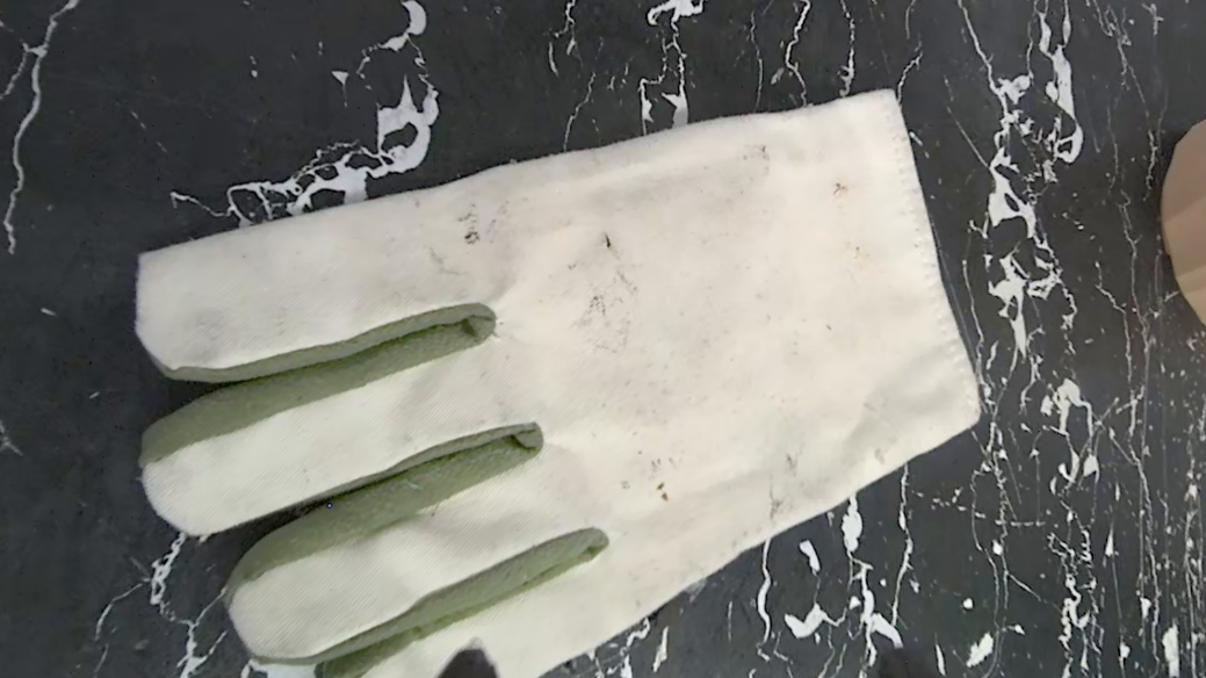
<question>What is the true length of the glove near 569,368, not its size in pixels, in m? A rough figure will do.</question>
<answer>Maybe 0.26 m.</answer>
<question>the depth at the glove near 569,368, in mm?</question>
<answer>Roughly 234 mm from the viewpoint.</answer>
